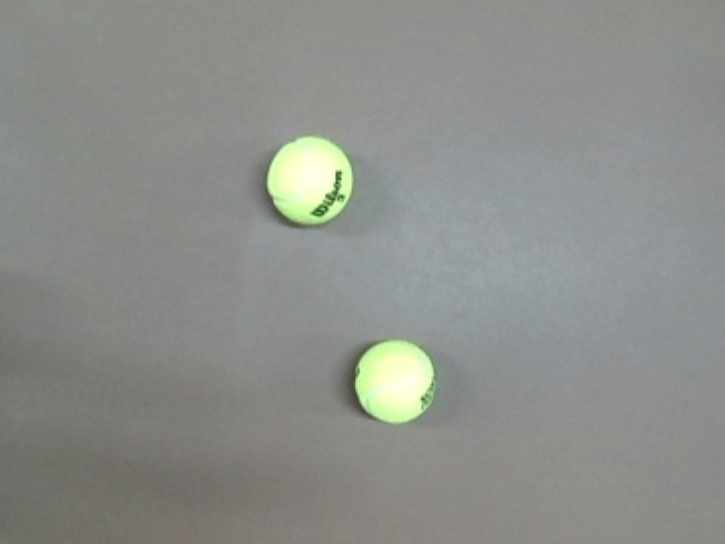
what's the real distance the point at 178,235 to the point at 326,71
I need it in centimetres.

18.6

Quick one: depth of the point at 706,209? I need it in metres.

0.689

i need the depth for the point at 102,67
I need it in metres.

0.666

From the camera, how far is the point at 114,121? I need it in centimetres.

66.6

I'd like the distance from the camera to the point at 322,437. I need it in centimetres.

66.7

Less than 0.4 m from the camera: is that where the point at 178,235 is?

Nope

